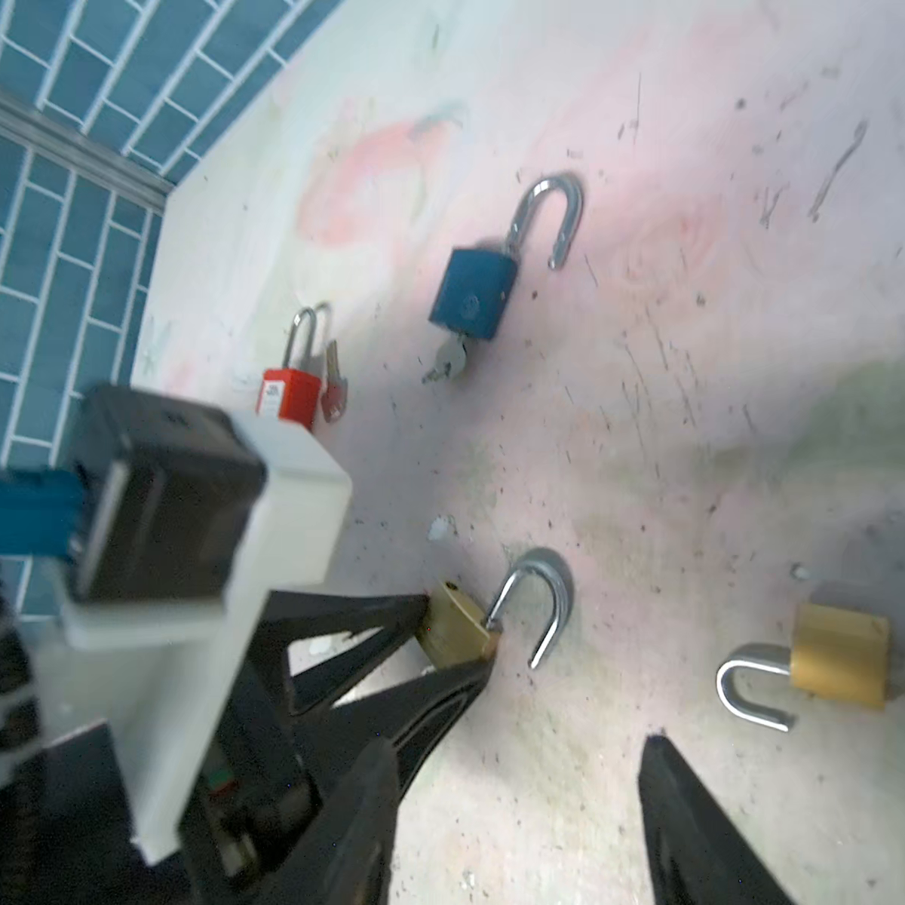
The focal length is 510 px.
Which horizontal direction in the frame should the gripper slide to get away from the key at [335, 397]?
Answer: right
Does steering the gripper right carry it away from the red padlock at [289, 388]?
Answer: yes
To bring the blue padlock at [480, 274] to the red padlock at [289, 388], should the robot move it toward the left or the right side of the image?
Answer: left
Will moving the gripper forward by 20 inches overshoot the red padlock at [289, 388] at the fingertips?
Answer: yes
